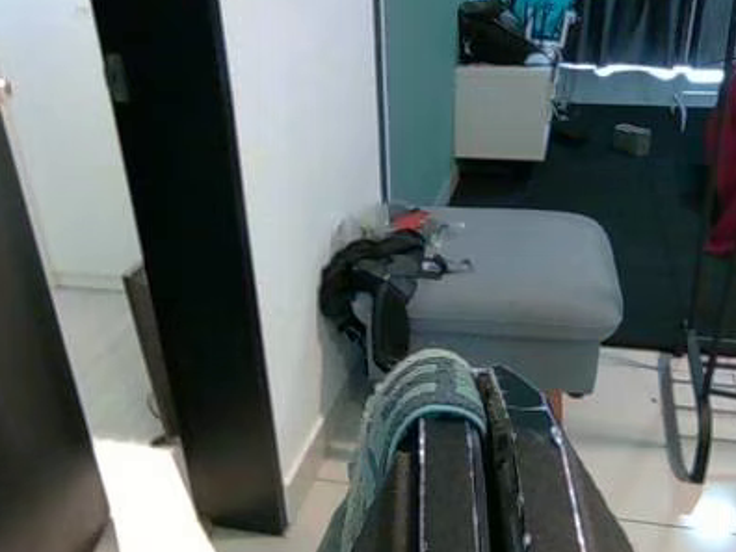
### Work out how far pixel [123, 523] is from pixel [673, 484]. Use centimetres. Digits only.
101.2

### Is the distance from the camera to pixel [673, 484] greater than the distance to pixel [244, 127]?
yes

### Does pixel [123, 523] appear deeper in the image than pixel [236, 155]?
yes

### Which is closer to where the photo was taken from, pixel [437, 417] or pixel [432, 242]?
pixel [437, 417]

### Could you estimate how far pixel [428, 482] is from the camera in centimetres? Digits only.
7.6

